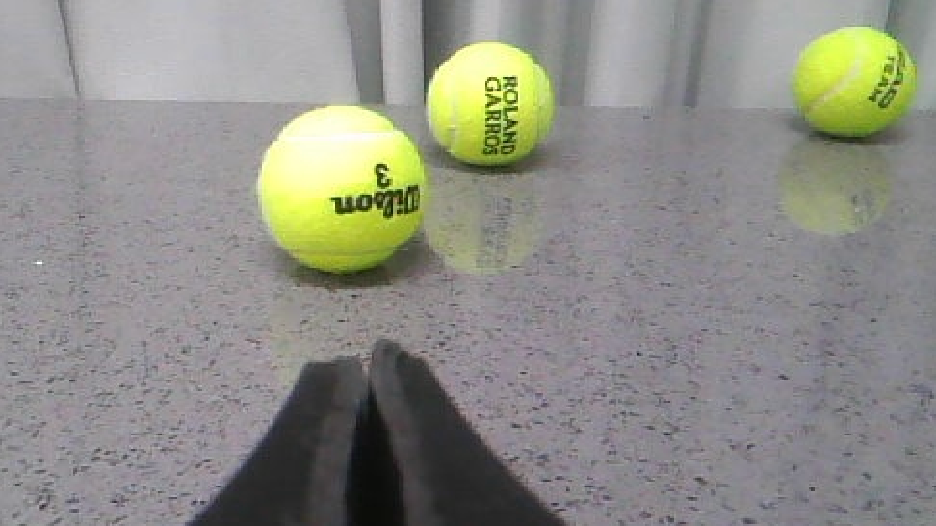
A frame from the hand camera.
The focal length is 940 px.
the Wilson tennis ball @ (343, 176) physical width - 6.6 cm
estimated depth of the Wilson tennis ball @ (343, 176) - 35.6 cm
